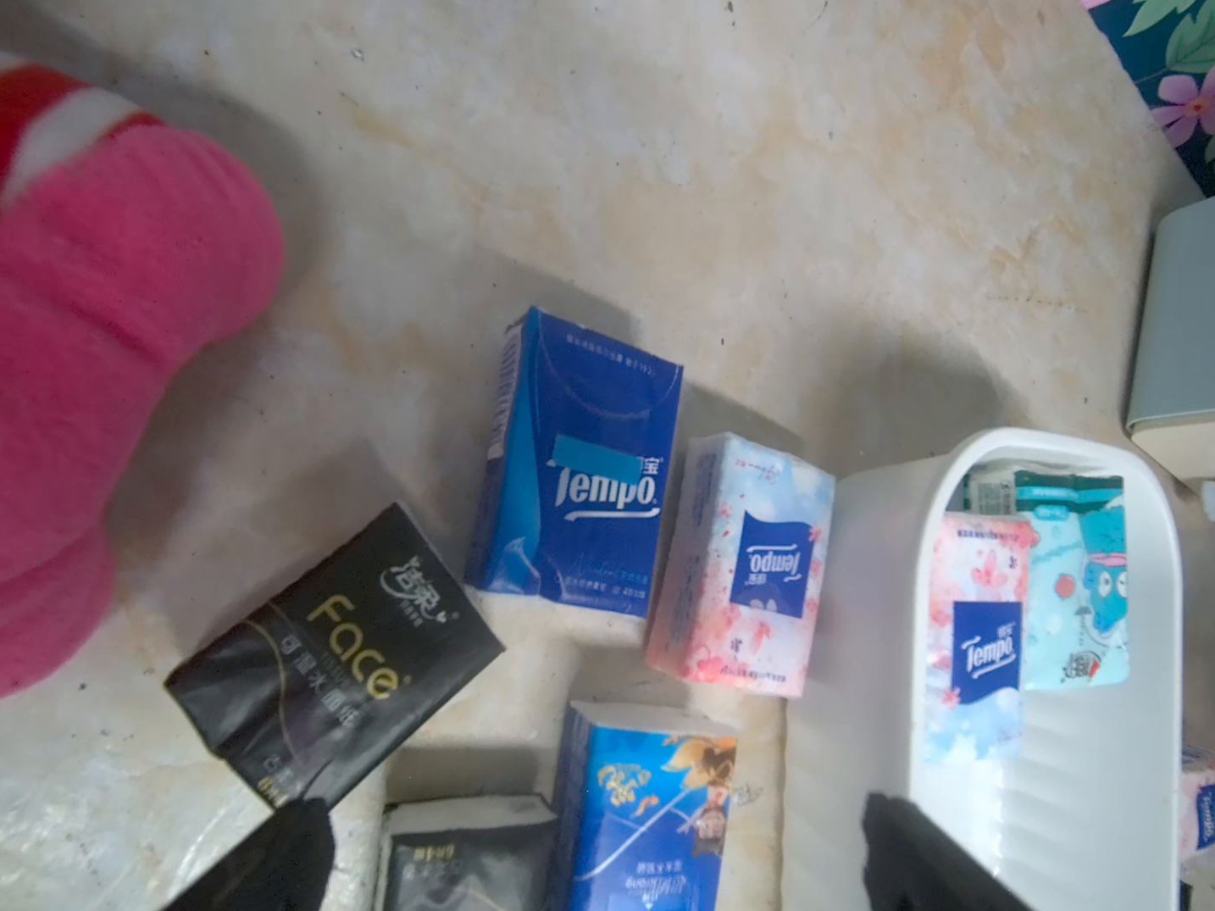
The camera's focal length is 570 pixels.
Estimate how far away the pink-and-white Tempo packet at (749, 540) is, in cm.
17.0
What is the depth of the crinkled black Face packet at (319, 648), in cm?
13.2
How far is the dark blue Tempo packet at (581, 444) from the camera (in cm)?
14.7
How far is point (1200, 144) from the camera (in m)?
0.405
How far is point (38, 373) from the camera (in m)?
0.080
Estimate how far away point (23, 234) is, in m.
0.078
